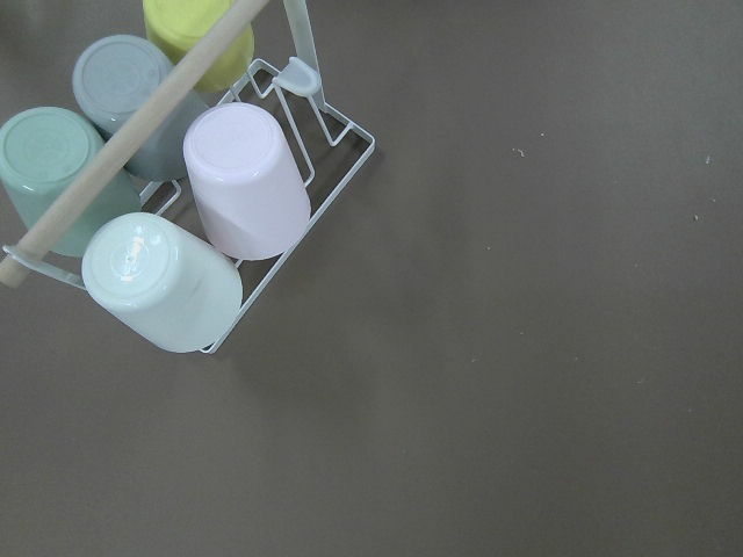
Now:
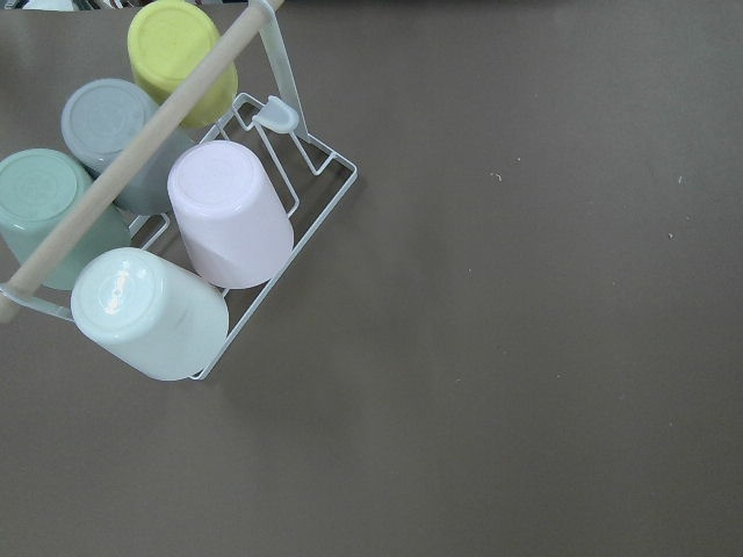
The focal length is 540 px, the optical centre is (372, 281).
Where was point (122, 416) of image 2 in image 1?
[131, 388]
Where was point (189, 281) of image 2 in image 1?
[203, 250]
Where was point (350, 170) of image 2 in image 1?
[367, 141]
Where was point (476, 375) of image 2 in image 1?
[493, 355]
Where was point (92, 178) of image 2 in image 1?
[103, 139]
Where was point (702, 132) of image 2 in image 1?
[733, 111]
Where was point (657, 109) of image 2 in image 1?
[687, 85]
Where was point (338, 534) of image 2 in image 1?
[349, 512]
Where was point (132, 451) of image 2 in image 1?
[141, 424]
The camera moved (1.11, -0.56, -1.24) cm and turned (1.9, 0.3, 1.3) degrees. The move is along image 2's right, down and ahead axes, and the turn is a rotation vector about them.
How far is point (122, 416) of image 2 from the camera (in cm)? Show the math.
Same point in image 1: (131, 388)
Lens distortion: small
Corrected for the turn = (131, 388) rotated by (-1.9, -0.3, -1.3) degrees = (129, 413)
Shift in x = 129 - 122 = 7 px, too small to triangulate
Estimated depth ≈ 44.5 cm
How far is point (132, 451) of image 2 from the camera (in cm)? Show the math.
Same point in image 1: (141, 424)
Lens distortion: small
Corrected for the turn = (141, 424) rotated by (-1.9, -0.3, -1.3) degrees = (139, 449)
Shift in x = 139 - 132 = 7 px, too small to triangulate
Estimated depth ≈ 43.8 cm
